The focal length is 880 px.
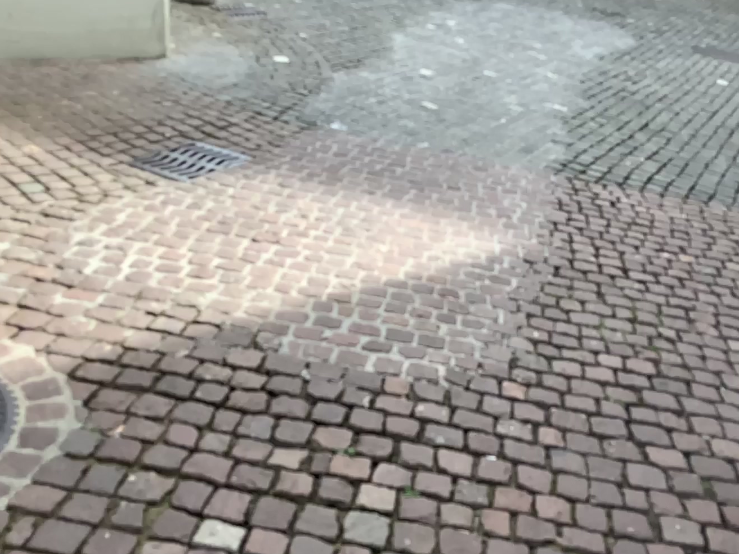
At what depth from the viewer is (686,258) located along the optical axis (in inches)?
158

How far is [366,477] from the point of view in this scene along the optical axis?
225 cm

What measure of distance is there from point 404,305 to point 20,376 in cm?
132

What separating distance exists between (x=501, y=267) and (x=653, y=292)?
0.63 metres

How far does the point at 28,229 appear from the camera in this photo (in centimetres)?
339

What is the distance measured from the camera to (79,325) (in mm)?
2770

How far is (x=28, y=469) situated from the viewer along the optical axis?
213 cm

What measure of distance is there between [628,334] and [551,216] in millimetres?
1231

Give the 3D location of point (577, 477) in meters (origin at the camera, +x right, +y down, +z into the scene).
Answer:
(0.55, 0.53, 2.36)

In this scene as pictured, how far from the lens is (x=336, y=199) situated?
163 inches

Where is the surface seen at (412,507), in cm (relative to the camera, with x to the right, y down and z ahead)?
(11, 56, 217)

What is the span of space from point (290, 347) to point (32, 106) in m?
2.85

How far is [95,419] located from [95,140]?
2.46m

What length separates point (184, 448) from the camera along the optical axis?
227cm

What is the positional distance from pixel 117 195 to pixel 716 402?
8.30 ft

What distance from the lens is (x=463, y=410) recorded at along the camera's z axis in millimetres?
2606

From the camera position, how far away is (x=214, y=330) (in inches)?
112

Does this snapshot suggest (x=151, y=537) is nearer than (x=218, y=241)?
Yes

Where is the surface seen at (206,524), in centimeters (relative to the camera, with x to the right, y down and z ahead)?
(-37, 55, 203)
